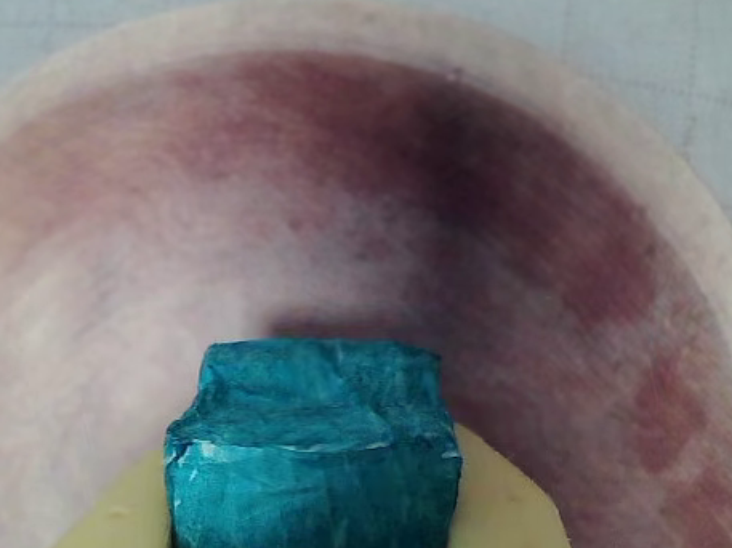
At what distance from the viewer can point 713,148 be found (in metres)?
0.147

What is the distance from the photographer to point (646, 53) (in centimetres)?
14.8

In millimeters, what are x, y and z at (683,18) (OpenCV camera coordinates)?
(34, -27, 148)

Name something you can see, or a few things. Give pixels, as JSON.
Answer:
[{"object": "blue block", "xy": [309, 502]}]

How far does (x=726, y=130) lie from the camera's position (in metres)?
0.146

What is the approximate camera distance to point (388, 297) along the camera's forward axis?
0.481ft

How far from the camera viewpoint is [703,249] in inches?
5.28

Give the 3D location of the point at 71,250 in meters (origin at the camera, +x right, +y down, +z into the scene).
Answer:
(-0.031, -0.002, 0.147)

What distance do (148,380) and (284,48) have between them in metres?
0.039

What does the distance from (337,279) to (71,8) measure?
0.145 ft

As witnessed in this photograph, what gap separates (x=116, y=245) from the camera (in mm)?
148

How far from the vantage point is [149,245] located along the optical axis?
0.486ft

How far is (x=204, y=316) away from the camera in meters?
0.149

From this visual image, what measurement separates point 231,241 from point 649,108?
4.7 centimetres

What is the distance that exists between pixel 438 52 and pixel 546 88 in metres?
0.011
